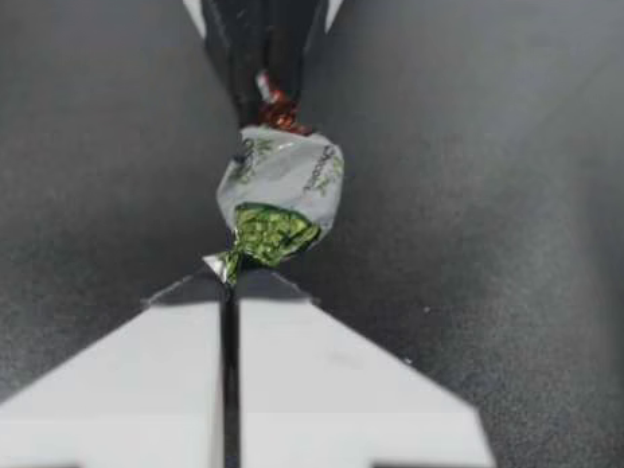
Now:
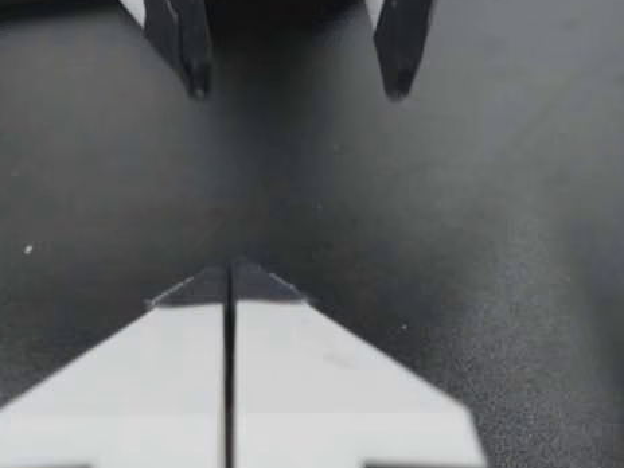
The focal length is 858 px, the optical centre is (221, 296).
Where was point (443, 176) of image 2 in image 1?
[472, 152]
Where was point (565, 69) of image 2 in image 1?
[603, 42]
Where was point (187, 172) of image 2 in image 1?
[213, 130]
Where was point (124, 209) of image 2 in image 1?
[148, 165]
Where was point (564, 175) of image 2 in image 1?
[594, 158]
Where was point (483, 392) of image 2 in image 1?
[501, 381]
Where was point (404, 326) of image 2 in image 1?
[426, 308]
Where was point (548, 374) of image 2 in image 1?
[565, 367]
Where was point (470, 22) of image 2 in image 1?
out of view
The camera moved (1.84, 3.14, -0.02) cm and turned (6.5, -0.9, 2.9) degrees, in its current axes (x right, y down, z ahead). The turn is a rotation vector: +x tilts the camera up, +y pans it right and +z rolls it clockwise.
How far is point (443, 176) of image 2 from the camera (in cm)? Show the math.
In image 1: (472, 152)
Lens distortion: small
Without the rotation = (472, 152) rotated by (-6.5, 0.9, -2.9) degrees = (478, 237)
Shift in y = 237 - 176 = 61 px
Pixels from centre = 237 - 296 = -59 px
Depth = (focal length * move down - pixels from centre * move ahead) / shift = (858 * 3.14 - (-59) * (-0.02)) / 61 = (2694.12 - 1.18) / 61 = 2692.94 / 61 = 44.1 cm
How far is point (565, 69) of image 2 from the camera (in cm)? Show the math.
In image 1: (603, 42)
Lens distortion: small
Without the rotation = (603, 42) rotated by (-6.5, 0.9, -2.9) degrees = (598, 125)
Shift in y = 125 - 69 = 56 px
Pixels from centre = 125 - 296 = -171 px
Depth = (focal length * move down - pixels from centre * move ahead) / shift = (858 * 3.14 - (-171) * (-0.02)) / 56 = (2694.12 - 3.42) / 56 = 2690.7 / 56 = 48.0 cm
